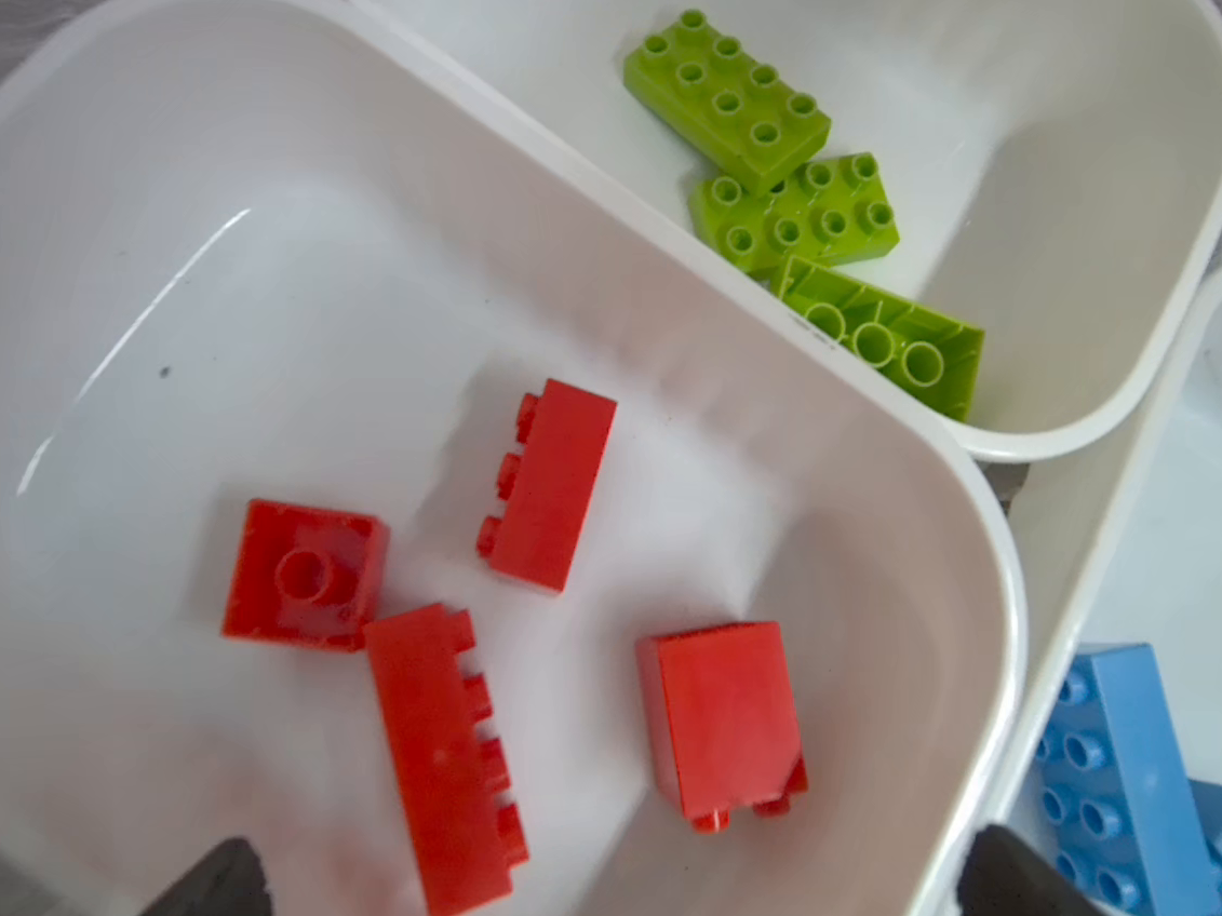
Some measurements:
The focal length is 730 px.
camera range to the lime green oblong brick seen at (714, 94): 0.233 metres
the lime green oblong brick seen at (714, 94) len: 0.066 metres
